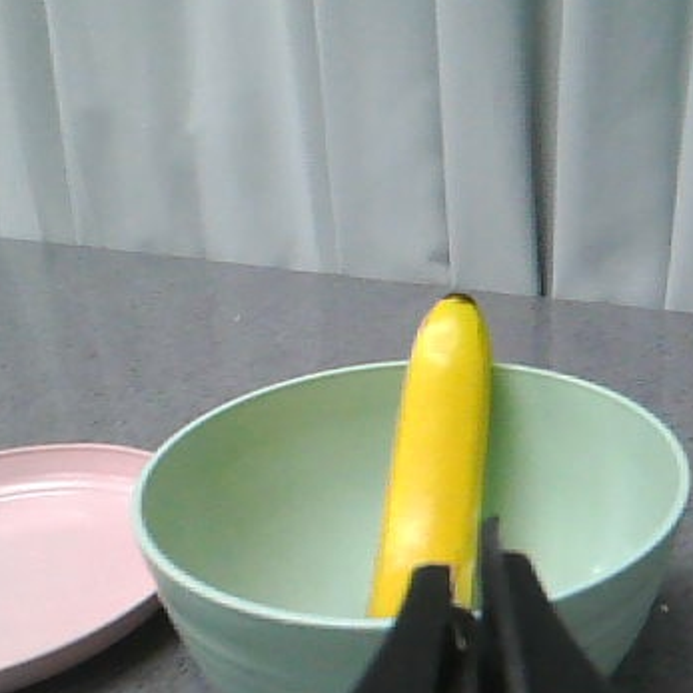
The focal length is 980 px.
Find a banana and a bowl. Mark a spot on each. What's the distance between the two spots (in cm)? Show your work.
Banana: pixel (446, 398), depth ~ 40.8 cm
Bowl: pixel (258, 500), depth ~ 42.3 cm
Offset across the image ~ 9.2 cm
Depth offset = 42.3 - 40.8 = 1.5 cm
Total distance = sqrt(offset across the image**2 + depth offset**2) = sqrt(9.2**2 + 1.5**2) = 9.3 cm
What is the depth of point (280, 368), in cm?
71.4
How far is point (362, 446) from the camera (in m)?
0.45
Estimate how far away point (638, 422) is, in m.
0.39
